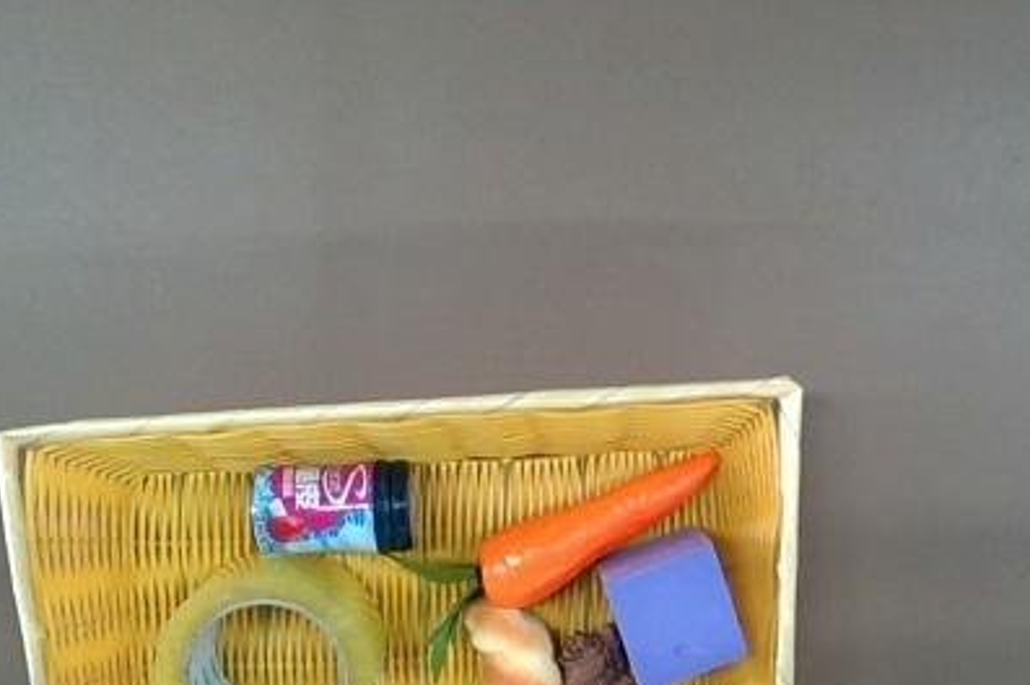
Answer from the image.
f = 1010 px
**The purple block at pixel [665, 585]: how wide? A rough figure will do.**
The breadth of the purple block at pixel [665, 585] is about 2 in.

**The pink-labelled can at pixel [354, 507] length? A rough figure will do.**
Physically, the pink-labelled can at pixel [354, 507] is about 3 in in length.

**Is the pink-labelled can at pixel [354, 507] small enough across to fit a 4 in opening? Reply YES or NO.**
YES.

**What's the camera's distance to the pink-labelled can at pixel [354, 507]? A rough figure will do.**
The image puts the pink-labelled can at pixel [354, 507] at a depth of 20 in.

